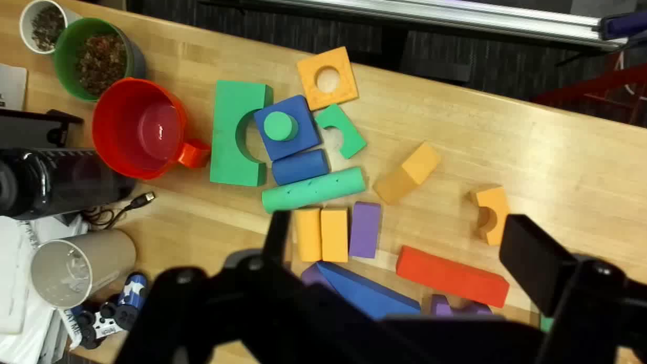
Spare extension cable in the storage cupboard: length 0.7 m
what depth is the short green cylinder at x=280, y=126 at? 416 millimetres, roughly.
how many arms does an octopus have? An octopus has eight arms.
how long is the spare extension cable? 0.7 m
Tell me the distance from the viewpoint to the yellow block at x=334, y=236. Estimated at 438 millimetres.
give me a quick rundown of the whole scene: Colored building blocks in various shapes are spread over a wooden surface, with a black gripper reaching in from the bottom. Several cups, a dark bottle-like item and a cable sit along the left side.
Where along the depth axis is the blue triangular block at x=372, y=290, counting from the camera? I'd say 444 millimetres.
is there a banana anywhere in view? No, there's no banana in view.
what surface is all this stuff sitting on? It's sitting on a light wooden tabletop.
